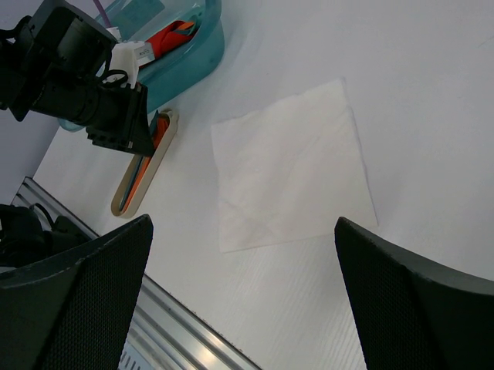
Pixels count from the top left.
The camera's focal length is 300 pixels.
Input: The paper napkin at 293,173 vs the teal tray at 197,58, closer to tool tip? Answer in JSON.
Output: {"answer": "paper napkin"}
Input: How far sideways must you move the gripper to be aligned with the slim beige holder at 129,199? (Unit: m) Answer in JSON. Positive means left.
Output: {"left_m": 0.195}
Input: What forward distance along the approach axis separates the fingertips from the slim beige holder at 129,199? (Unit: m) Answer in JSON.
Output: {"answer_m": 0.221}
